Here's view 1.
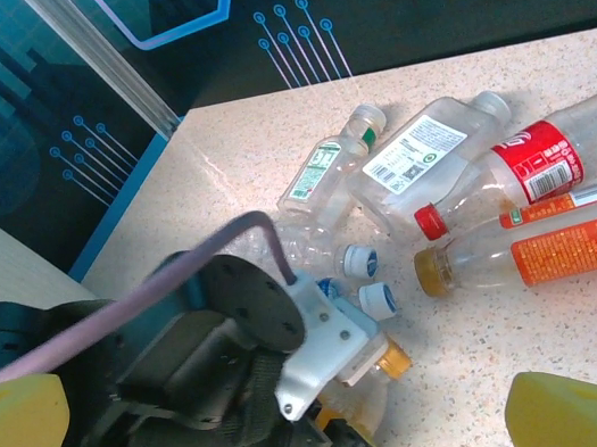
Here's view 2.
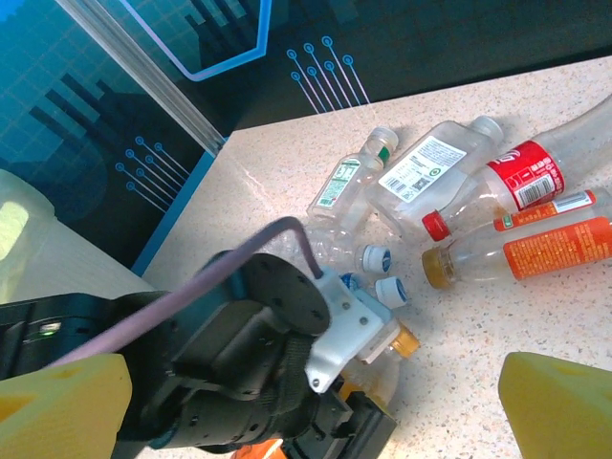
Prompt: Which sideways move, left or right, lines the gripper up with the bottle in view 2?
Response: right

